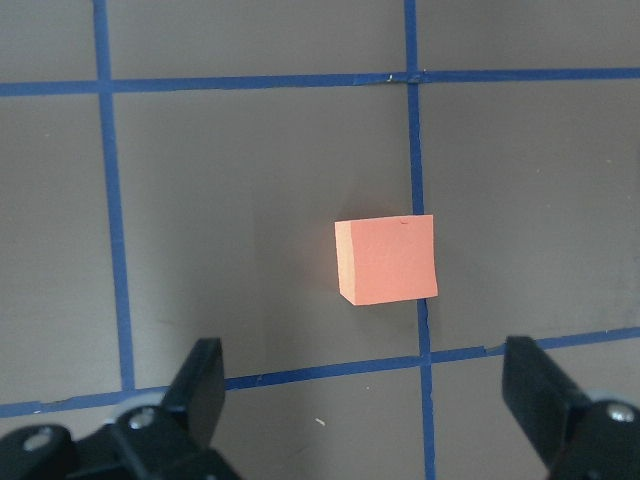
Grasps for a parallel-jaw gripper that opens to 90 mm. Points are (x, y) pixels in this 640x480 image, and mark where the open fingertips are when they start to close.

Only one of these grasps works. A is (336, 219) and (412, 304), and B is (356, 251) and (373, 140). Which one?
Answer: A

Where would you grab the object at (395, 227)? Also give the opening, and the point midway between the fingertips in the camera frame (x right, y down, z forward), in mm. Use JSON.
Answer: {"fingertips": [[370, 208], [386, 303]], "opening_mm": 75, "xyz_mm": [39, 14, 361]}

